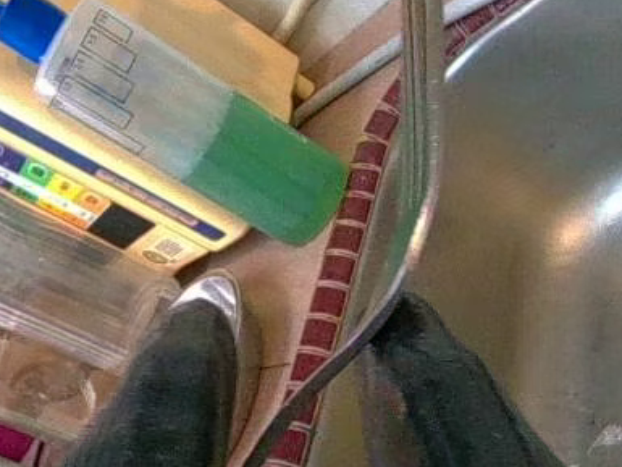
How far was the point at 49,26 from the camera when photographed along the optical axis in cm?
31.2

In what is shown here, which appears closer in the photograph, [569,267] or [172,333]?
[172,333]

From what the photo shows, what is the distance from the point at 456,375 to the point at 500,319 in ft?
1.079

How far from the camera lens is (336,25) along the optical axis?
0.480 metres

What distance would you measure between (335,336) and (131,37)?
0.179 m

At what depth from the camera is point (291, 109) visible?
47.2cm

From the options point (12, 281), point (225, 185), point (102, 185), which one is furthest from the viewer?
point (12, 281)

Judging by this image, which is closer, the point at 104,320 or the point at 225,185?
the point at 225,185

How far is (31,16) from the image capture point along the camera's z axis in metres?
0.308

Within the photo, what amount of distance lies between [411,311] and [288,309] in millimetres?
277

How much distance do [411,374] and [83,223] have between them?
41.4 cm

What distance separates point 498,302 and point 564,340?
0.140ft

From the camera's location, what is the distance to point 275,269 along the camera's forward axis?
1.300 ft

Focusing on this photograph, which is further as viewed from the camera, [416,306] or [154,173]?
[154,173]

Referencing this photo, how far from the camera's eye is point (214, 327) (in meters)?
0.082

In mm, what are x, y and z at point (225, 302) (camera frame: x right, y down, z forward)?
(-51, 41, 377)

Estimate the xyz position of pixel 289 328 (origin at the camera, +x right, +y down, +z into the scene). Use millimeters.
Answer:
(-12, 52, 349)

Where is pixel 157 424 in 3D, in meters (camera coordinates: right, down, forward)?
(-0.016, 0.020, 0.064)

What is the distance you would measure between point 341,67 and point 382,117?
0.093 metres

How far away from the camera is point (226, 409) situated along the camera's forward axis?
0.073 meters

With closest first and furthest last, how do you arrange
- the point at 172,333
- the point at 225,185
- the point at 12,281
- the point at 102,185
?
the point at 172,333 < the point at 225,185 < the point at 102,185 < the point at 12,281

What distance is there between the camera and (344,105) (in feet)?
1.412

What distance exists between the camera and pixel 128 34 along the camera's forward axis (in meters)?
0.315
